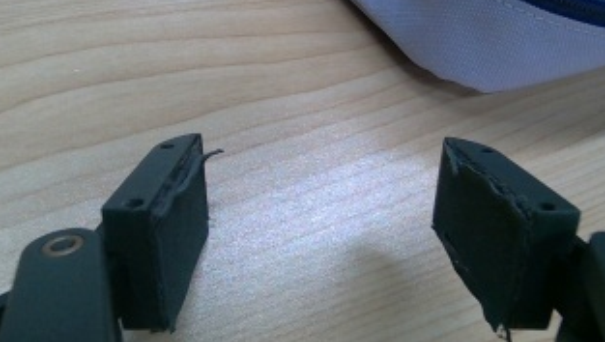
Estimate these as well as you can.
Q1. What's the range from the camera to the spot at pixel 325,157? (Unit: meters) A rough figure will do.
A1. 0.13 meters

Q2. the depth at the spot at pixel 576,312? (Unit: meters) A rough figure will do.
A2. 0.07 meters

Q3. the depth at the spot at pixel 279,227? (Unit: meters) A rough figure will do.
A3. 0.11 meters

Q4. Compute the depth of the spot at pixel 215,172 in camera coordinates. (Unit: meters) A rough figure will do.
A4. 0.11 meters

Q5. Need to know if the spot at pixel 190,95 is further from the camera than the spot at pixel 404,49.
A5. No

